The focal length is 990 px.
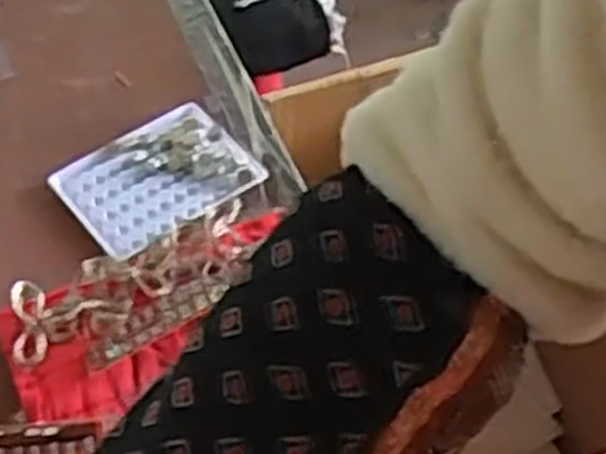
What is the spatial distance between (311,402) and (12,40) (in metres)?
0.52

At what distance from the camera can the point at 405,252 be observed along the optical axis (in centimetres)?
36.4

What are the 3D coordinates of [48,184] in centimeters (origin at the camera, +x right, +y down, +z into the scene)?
(-18.1, -3.0, 69.0)

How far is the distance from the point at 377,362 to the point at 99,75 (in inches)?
18.88

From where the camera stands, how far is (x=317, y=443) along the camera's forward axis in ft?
1.14

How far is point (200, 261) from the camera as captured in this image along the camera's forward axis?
0.64 metres

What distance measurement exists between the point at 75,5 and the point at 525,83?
573mm

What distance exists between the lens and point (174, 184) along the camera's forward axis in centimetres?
69.7

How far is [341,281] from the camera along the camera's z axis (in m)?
0.36

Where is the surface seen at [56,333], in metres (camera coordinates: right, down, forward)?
(-0.152, 0.066, 0.602)

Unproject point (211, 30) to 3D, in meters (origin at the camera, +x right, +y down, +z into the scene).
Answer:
(-0.075, -0.162, 0.807)

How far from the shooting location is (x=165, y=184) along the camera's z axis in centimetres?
69.7

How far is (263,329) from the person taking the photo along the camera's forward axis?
36.2cm

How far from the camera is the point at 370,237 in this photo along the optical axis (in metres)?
0.36

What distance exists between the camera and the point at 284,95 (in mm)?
1095
